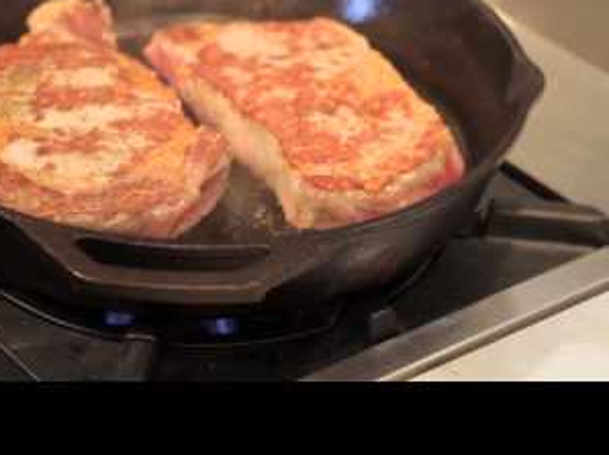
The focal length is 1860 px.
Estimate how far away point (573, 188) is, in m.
0.85
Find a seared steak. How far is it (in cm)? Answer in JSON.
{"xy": [313, 117], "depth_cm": 83.7}
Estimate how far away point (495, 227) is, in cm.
80.8
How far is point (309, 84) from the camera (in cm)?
85.9
